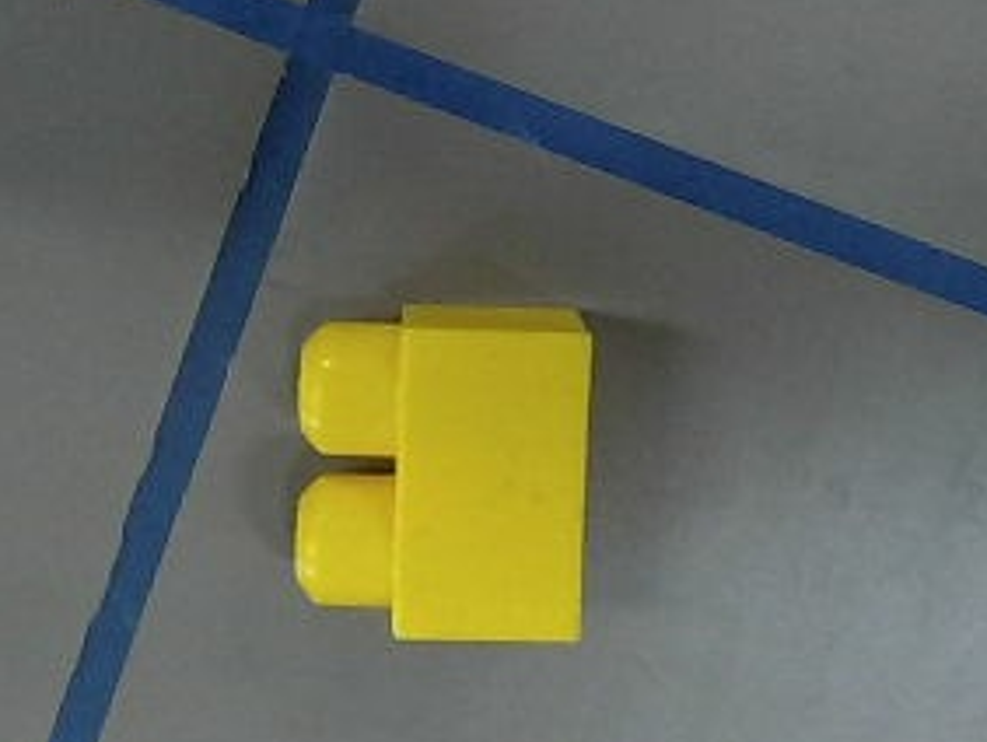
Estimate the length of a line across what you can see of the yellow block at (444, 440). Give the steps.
Real span ~ 6.9 cm
Edge pixels: (444, 309), (444, 638)
Span in pixels = 638 - 309 = 329 px
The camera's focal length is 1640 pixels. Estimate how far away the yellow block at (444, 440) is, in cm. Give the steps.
Distance = focal length * real span / span in pixels = 1640 * 6.9 / 329 = 34.4 cm
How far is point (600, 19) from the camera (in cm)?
34.1
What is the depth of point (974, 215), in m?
0.36
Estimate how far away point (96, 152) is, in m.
0.34
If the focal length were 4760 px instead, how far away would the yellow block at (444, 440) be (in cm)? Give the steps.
Distance = focal length * real span / span in pixels = 4760 * 6.9 / 329 = 99.8 cm
